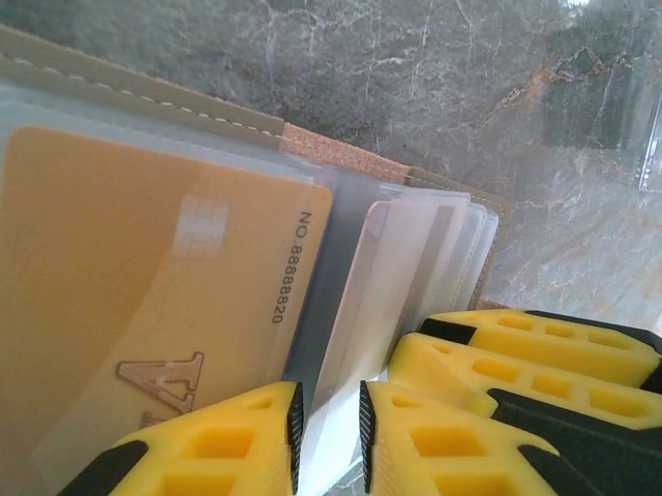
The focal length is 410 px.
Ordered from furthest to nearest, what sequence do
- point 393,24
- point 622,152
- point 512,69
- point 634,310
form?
point 634,310 → point 622,152 → point 512,69 → point 393,24

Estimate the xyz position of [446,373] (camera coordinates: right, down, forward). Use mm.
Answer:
(28, 29, 95)

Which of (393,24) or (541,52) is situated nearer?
(393,24)

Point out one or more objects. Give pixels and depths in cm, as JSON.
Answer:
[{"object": "whitish card", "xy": [378, 280], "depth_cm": 9.9}, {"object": "orange-yellow card", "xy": [125, 290], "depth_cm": 6.3}]

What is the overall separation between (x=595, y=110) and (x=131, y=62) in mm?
186

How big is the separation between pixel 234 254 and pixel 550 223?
0.17 m

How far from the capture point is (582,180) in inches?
7.65

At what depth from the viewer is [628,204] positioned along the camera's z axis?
257mm

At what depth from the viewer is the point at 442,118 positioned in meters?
0.11

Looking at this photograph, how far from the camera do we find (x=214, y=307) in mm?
75

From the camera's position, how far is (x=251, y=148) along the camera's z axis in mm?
76

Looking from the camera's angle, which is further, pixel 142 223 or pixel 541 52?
pixel 541 52

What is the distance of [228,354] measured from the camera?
81 millimetres

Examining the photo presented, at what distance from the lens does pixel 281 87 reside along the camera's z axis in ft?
0.26

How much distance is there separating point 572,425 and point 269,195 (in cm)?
7.1

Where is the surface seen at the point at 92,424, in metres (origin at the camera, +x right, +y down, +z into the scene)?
(-0.039, 0.030, 0.068)

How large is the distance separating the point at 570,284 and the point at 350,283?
20.7cm

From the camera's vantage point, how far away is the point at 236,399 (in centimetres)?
7.9
